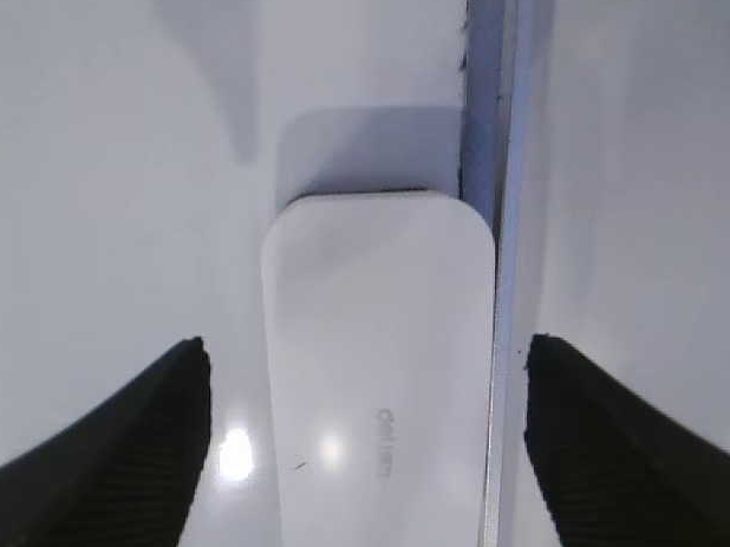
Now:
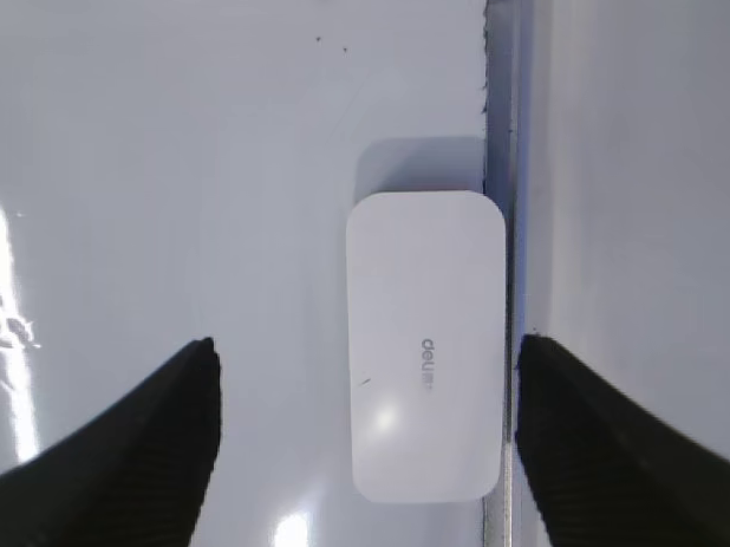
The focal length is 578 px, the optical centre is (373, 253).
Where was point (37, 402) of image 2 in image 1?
out of view
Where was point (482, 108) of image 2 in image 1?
[460, 62]
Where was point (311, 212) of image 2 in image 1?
[209, 218]
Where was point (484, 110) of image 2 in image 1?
[463, 65]
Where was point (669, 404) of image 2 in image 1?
hidden
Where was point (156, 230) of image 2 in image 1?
out of view
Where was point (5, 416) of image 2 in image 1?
out of view
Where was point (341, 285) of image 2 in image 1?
[261, 318]
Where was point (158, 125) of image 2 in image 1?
out of view
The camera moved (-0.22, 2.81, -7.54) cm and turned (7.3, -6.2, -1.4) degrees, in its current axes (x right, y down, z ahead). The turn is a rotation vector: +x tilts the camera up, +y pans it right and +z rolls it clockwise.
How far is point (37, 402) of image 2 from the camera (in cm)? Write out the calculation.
Same point in image 1: out of view, so can't triangulate
Estimated depth ≈ 26.3 cm
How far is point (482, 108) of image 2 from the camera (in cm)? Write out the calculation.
Same point in image 1: (460, 62)
Lens distortion: small
With the camera's turn undone = (460, 62) rotated by (-7.3, 6.2, 1.4) degrees = (525, 140)
Disparity in x = 525 − 482 = 43 px
Pixels from centre = 525 − 373 = 152 px
Depth = (focal length × move right − pixels from centre × move ahead) ÷ disparity = (578 × (-0.22) − 152 × (-7.54)) ÷ 43 = (-127.16 − (-1146.08)) ÷ 43 = 1018.92 ÷ 43 = 23.7 cm
